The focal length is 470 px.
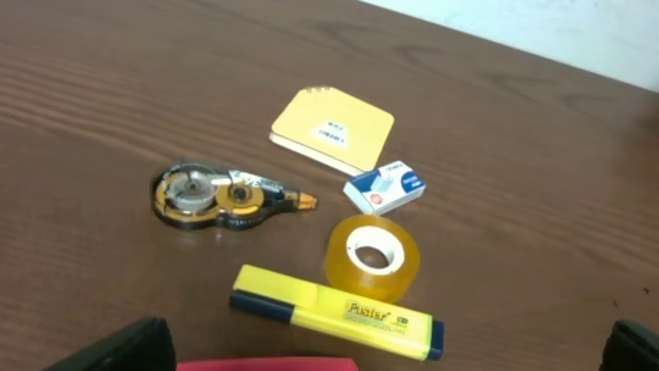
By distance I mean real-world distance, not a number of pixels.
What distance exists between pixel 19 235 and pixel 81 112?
0.105 m

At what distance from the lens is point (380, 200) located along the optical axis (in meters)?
0.314

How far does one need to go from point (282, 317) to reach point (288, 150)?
14.1 cm

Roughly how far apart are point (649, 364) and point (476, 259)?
0.804 feet

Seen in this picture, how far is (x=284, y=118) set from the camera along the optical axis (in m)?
0.357

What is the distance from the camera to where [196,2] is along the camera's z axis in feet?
1.574

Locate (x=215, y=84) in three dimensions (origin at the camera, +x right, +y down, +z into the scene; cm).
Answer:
(-9.1, -8.2, 39.0)

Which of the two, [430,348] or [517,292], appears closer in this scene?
[430,348]

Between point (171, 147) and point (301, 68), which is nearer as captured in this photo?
point (171, 147)

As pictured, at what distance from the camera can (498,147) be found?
0.417 m

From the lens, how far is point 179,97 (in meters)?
0.369

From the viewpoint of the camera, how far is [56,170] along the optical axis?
0.971 feet

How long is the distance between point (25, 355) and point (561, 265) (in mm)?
321

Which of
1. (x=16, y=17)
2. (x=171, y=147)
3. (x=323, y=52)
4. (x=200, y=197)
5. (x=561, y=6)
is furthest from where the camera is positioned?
(x=561, y=6)

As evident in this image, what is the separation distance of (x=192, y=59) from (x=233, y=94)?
5.5 centimetres

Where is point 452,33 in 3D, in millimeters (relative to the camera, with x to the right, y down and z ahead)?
(156, -193, 576)

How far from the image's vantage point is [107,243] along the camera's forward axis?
0.267 metres

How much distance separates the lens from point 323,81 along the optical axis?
428 mm

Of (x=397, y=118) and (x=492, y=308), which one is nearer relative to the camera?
(x=492, y=308)

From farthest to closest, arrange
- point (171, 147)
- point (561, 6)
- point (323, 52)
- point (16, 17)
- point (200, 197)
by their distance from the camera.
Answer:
point (561, 6) → point (323, 52) → point (16, 17) → point (171, 147) → point (200, 197)

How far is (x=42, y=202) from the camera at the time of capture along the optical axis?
0.913 ft

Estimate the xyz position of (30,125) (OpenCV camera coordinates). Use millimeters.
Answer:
(-187, -38, 317)

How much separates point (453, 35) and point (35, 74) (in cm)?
43.9
